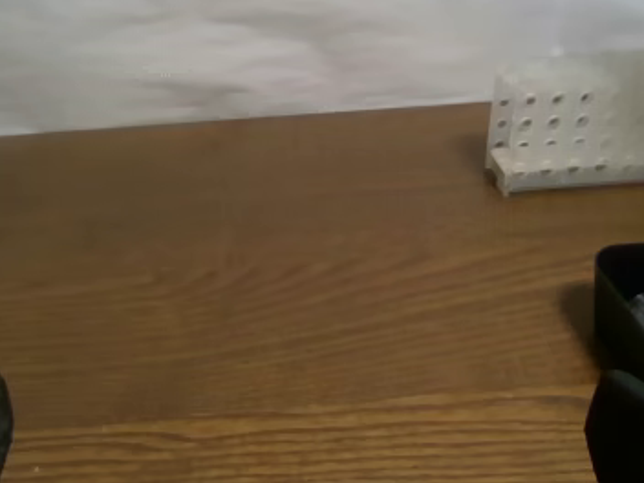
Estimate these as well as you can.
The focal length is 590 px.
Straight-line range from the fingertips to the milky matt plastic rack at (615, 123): 0.437 m.
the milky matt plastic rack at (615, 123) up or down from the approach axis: Down.
